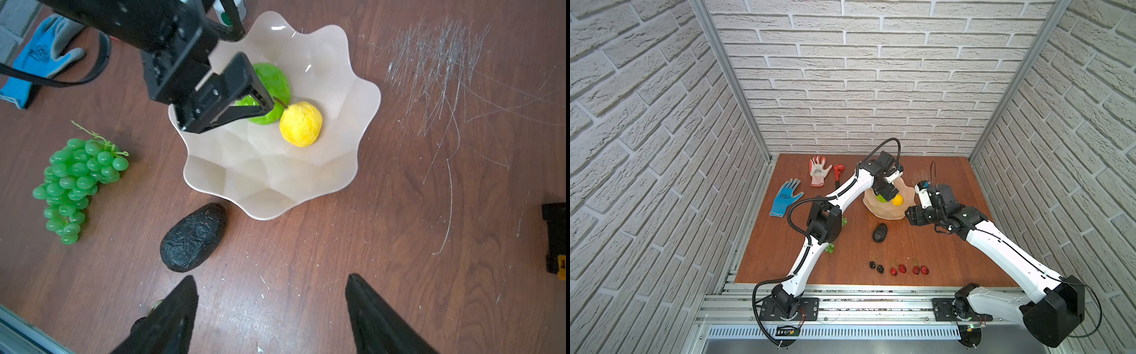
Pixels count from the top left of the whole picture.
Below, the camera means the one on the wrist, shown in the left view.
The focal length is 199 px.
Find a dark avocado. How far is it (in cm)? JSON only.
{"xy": [194, 238], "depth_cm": 23.3}
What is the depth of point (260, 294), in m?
0.256
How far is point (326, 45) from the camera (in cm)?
25.5
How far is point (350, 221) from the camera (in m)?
0.258
